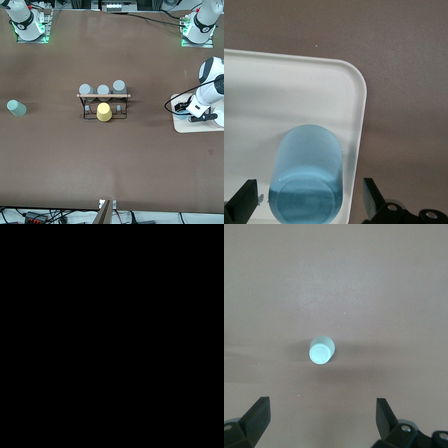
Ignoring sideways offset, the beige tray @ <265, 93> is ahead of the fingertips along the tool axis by 3.8 cm.
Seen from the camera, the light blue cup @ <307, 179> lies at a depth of 12.2 cm.
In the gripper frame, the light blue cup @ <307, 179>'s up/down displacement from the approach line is 2.2 cm up.
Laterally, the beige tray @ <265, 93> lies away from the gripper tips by 5.1 cm to the left.
